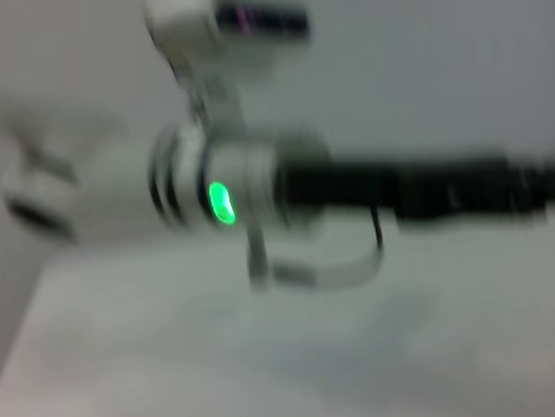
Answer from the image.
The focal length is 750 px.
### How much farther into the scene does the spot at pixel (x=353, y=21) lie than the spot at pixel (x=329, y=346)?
roughly 20.0 cm

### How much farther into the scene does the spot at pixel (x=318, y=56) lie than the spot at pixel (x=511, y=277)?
roughly 16.5 cm

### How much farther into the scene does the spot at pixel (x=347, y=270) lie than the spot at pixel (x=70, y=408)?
roughly 10.9 cm

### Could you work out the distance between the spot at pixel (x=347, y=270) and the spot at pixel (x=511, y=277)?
roughly 12.4 cm

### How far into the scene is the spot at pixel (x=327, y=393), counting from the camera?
roughly 46.0 cm

